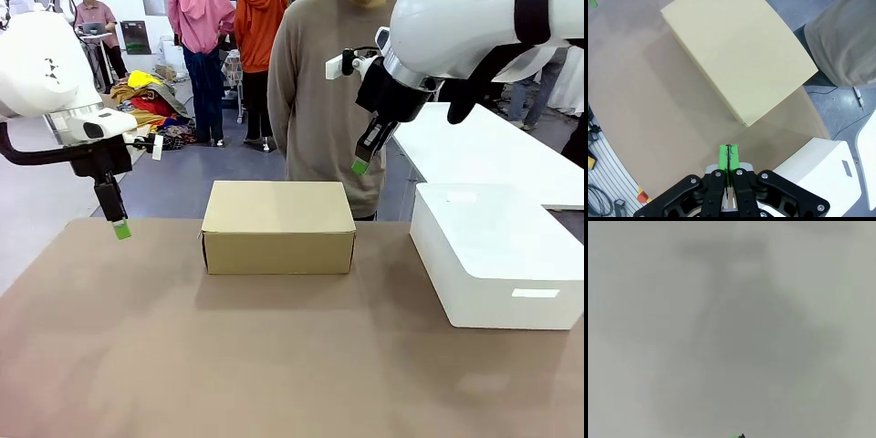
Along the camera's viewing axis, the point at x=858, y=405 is 0.33 metres out.
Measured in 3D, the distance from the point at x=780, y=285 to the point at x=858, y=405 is 0.16 metres.
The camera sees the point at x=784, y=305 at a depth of 0.31 metres.
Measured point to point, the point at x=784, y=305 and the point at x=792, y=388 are 0.09 metres apart.
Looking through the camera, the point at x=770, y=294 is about 0.31 metres away.
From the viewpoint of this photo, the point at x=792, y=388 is 0.33 metres away.
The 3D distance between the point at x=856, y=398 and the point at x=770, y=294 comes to 0.15 metres.
